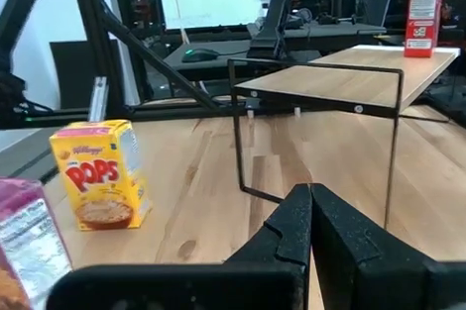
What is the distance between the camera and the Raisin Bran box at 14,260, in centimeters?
23.1 centimeters or so.
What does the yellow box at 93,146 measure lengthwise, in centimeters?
It's 12.6 centimeters long.
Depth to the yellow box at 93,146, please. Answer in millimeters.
It's roughly 339 millimeters from the lens.
